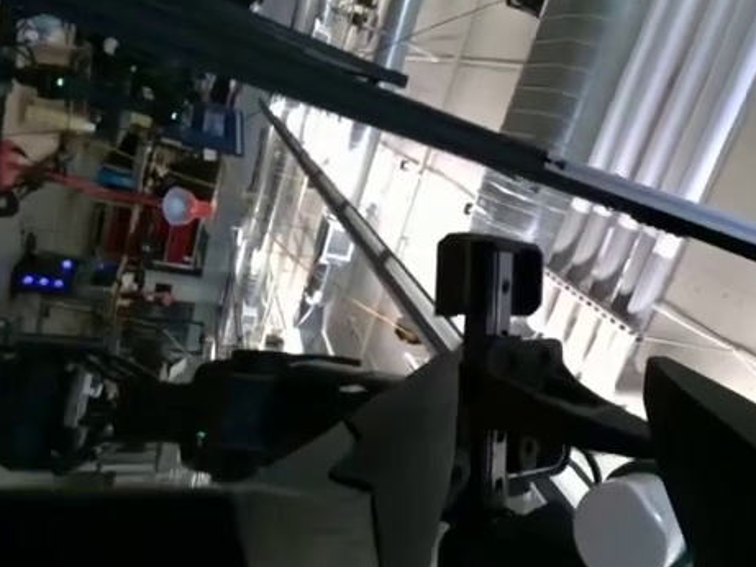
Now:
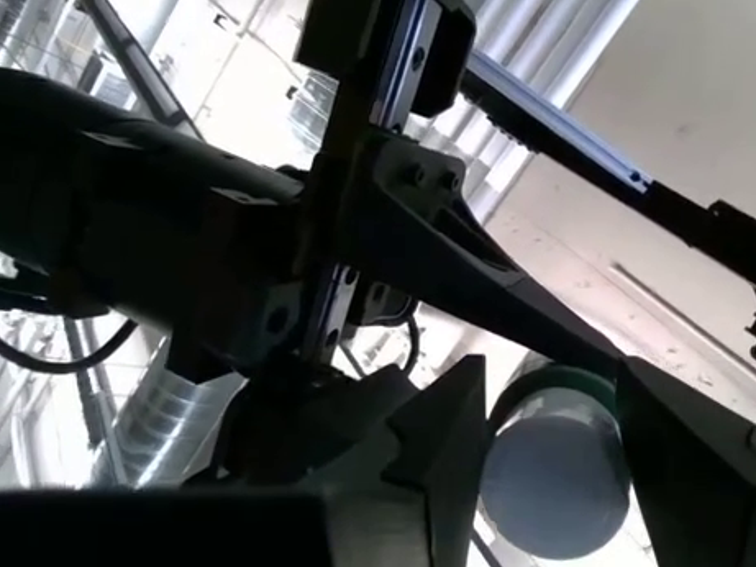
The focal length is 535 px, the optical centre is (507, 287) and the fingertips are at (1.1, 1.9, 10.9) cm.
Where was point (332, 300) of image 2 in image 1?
[491, 456]
